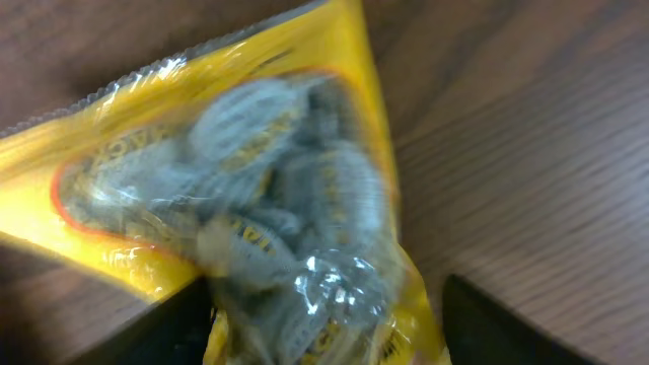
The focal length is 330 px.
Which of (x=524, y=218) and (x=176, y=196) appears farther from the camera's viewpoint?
(x=524, y=218)

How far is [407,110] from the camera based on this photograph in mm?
103

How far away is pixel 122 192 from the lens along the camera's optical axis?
89 millimetres

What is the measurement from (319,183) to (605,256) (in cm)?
10.4

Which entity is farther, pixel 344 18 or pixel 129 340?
pixel 344 18

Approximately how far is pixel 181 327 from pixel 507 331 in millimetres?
68

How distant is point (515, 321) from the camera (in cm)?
6.5

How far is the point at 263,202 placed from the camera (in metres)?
0.084

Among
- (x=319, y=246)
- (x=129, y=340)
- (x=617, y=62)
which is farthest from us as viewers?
(x=617, y=62)

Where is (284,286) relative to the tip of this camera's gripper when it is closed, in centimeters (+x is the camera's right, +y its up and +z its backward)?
(-0.9, 0.9, 1.6)

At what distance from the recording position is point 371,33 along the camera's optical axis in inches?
3.92

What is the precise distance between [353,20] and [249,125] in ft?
0.148

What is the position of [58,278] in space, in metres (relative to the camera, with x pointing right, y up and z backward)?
(-0.092, -0.034, -0.114)

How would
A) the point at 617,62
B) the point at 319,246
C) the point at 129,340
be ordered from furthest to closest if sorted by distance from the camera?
1. the point at 617,62
2. the point at 319,246
3. the point at 129,340

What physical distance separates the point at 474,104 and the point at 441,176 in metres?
0.025

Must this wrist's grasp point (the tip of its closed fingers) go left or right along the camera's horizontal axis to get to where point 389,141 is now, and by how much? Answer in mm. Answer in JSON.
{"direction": "right", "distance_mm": 22}

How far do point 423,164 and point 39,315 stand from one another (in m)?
0.145

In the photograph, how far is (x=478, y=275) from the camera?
0.112 metres

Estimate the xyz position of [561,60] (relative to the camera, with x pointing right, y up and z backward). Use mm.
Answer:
(74, 37, -101)

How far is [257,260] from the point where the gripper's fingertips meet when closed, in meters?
0.027

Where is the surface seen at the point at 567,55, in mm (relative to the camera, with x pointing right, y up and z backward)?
(76, 39, -100)

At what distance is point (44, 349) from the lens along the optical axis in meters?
0.119

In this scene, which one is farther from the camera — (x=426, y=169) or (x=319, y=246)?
(x=426, y=169)

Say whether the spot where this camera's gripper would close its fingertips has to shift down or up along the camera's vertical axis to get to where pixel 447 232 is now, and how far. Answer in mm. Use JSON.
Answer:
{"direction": "up", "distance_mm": 17}

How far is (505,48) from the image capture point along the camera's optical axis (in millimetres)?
100

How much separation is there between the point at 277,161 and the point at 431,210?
0.055 meters

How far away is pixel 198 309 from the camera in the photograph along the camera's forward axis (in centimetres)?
8.1
